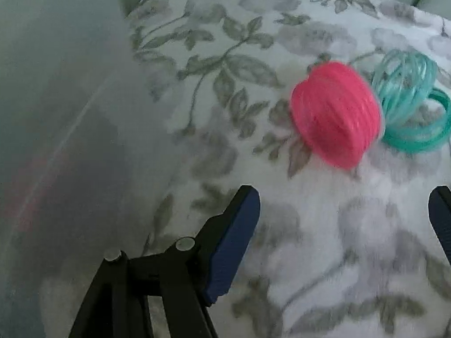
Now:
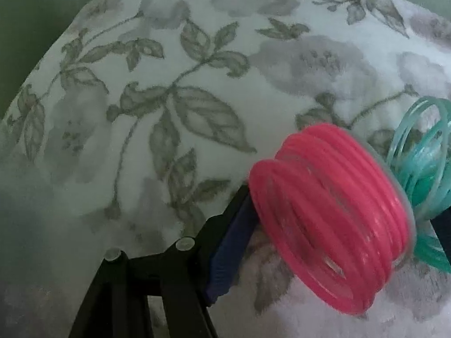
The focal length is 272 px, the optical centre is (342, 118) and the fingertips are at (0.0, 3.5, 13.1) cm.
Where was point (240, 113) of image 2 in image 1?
[272, 67]
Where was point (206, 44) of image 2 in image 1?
[242, 30]
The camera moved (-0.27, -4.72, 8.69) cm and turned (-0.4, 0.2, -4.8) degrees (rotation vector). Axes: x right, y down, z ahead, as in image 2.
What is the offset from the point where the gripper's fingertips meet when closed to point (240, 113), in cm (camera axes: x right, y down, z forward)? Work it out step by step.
Match in image 1: (272, 67)
Lens distortion: small
With the camera's turn undone = (272, 67) rotated by (0.4, -0.2, 4.8) degrees = (275, 59)
Shift in y = 59 - 113 = -54 px
Pixels from centre = 59 - 118 = -59 px
Depth = (focal length * move down - pixels from centre * move ahead) / shift = (272 * (-4.72) - (-59) * 8.69) / (-54) = (-1283.84 - (-512.71)) / (-54) = -771.13 / (-54) = 14.3 cm
Right of the camera ≈ -5.6 cm
Down from the camera ≈ -0.3 cm
Offset = (right, down, depth) - fingertips = (-5.6, -0.3, 14.3) - (0.0, 3.5, 13.1) = (-5.6, -3.8, 1.2) cm
Is that point where the fingertips would close? no
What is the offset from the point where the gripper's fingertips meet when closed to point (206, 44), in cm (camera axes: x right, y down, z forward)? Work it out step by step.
Match in image 1: (242, 30)
Lens distortion: too large to triangulate
Depth ≈ 15.6 cm
Right of the camera ≈ -8.8 cm
Down from the camera ≈ -4.8 cm
Offset = (right, down, depth) - fingertips = (-8.8, -4.8, 15.6) - (0.0, 3.5, 13.1) = (-8.8, -8.3, 2.5) cm
Is that point where the fingertips would close? no
